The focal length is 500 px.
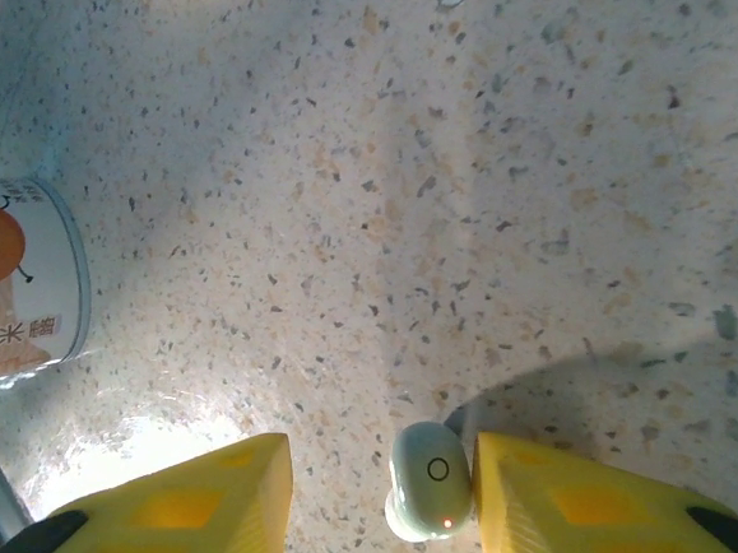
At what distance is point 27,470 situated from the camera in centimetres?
24.2

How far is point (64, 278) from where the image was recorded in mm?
174

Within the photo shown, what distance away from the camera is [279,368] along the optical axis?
0.130 m

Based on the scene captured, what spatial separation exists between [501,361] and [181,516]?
0.197 feet

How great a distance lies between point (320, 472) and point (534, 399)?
0.062 meters

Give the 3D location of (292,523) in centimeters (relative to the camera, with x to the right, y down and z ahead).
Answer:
(-2.1, 6.7, 13.6)

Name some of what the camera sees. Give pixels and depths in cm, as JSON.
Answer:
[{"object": "small can", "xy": [15, 280], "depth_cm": 16.2}]

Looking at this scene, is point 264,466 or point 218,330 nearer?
point 264,466

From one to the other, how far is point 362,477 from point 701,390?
74 millimetres

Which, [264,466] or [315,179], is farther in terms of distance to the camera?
[315,179]

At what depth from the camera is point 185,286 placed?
0.147 meters

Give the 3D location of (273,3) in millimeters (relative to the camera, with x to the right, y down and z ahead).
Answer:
(-22, -63, 113)

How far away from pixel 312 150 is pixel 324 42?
0.075ft

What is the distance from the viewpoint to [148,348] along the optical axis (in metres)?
0.164

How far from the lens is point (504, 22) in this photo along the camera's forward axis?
85 millimetres

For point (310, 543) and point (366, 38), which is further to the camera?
point (310, 543)

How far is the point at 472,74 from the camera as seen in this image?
9.0cm

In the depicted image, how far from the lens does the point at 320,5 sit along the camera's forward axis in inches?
4.17
